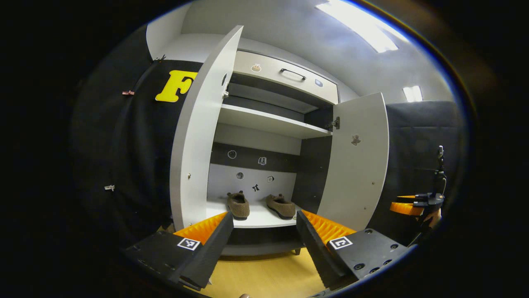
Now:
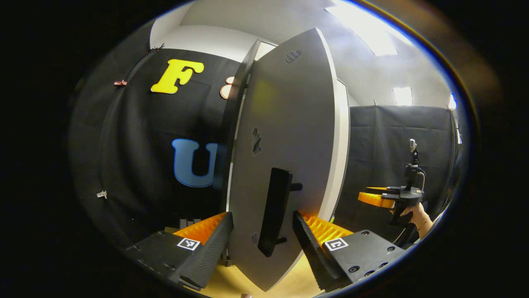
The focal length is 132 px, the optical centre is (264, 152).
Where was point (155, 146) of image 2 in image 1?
[159, 148]
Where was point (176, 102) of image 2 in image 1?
[178, 110]
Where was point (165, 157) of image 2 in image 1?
[167, 157]
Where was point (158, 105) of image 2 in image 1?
[162, 112]
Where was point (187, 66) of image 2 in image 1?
[187, 76]
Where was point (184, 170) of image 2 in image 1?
hidden
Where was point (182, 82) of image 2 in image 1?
[182, 91]
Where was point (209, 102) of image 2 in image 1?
hidden
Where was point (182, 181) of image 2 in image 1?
hidden
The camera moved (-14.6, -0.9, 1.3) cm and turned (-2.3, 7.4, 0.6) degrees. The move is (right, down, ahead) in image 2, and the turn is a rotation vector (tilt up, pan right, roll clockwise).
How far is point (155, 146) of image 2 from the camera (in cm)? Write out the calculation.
Match in image 1: (159, 148)
Lens distortion: too large to triangulate
Estimated depth ~ 52.6 cm
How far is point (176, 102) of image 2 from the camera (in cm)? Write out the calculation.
Match in image 1: (178, 110)
Lens distortion: too large to triangulate
Estimated depth ~ 57.6 cm
